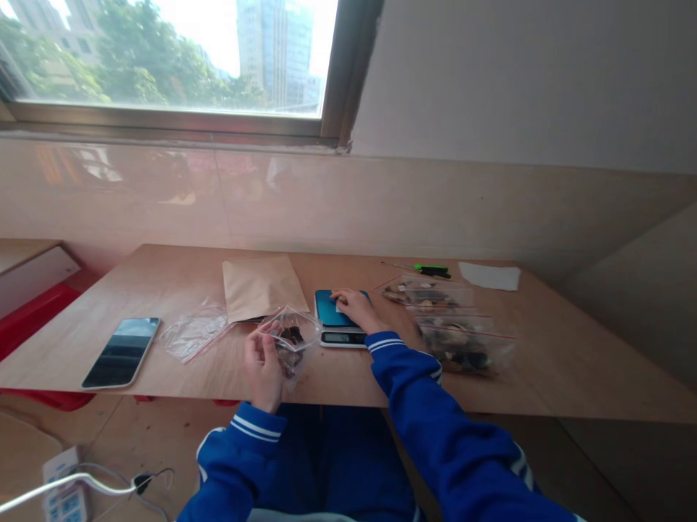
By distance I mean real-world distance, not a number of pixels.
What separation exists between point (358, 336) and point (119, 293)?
22.81 inches

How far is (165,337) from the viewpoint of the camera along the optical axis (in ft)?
1.261

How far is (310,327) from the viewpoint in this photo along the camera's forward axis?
388 mm

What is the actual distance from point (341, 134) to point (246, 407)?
672mm

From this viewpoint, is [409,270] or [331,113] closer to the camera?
[331,113]

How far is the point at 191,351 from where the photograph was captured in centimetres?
37.8

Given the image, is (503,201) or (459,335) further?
(503,201)

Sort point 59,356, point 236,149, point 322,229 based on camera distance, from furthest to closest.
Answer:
point 322,229 > point 236,149 > point 59,356

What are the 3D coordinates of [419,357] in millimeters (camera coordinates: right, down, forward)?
(98, 189, 372)

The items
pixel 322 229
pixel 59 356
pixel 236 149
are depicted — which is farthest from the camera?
pixel 322 229

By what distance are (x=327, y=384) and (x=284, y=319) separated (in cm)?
16.0

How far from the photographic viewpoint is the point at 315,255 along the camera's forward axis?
0.779 m

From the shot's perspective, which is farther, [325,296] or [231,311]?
[325,296]

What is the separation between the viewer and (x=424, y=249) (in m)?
0.788

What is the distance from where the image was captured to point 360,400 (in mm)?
401

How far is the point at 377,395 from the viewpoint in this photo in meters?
0.419

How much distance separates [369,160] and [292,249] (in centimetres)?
38.0

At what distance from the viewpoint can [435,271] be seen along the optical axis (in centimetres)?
74.9

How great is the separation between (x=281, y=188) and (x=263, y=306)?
16.52 inches

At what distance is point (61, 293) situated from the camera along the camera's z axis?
0.573 meters

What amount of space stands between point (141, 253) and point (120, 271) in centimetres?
11.4

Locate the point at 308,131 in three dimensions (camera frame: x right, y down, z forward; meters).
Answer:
(-0.091, -0.375, 0.502)

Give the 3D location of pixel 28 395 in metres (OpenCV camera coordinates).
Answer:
(-1.038, 0.596, 0.535)
